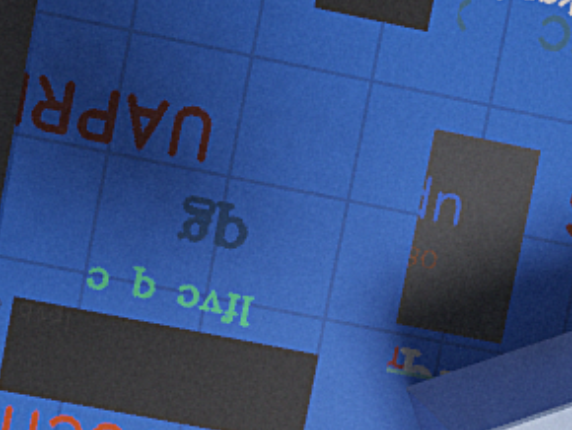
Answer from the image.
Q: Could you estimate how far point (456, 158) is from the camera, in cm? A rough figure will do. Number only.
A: 26
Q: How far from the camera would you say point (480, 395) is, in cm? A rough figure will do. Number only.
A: 21
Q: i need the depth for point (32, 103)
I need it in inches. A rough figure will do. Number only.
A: 10
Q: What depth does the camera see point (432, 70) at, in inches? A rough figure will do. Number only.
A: 10
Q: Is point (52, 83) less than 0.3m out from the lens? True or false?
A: true
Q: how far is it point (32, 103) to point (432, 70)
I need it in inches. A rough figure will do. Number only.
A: 5
